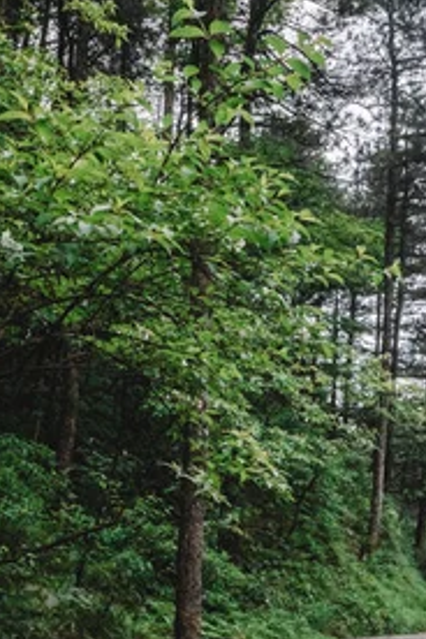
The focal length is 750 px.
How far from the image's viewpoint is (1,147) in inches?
137

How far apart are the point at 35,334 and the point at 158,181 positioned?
100 centimetres

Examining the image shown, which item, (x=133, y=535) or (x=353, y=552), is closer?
(x=133, y=535)

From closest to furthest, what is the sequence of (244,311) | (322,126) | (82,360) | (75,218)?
(75,218)
(82,360)
(244,311)
(322,126)

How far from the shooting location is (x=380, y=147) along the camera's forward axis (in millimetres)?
16448

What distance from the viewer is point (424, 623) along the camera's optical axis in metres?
13.6

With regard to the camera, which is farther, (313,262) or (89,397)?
(89,397)

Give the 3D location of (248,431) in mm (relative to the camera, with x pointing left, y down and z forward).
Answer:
(-249, 784, 5181)

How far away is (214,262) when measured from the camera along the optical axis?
3833 millimetres

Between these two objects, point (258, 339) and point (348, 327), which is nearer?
point (258, 339)

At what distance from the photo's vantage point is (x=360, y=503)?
16708 millimetres

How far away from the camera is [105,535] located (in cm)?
842

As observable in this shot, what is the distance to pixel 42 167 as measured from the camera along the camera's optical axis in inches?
117

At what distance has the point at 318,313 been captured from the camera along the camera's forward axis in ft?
18.3

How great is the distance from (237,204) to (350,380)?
5.93 metres

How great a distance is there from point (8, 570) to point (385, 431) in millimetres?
11947

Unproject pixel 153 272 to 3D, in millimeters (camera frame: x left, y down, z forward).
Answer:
(258, -194, 3444)

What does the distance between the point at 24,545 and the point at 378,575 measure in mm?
9335

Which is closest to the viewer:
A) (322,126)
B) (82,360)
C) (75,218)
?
(75,218)

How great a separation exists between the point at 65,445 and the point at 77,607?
2.64 metres

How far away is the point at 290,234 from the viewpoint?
11.4 ft

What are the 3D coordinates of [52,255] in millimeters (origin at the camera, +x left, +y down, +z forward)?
(620, -230, 3044)

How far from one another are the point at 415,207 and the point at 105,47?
8731 millimetres
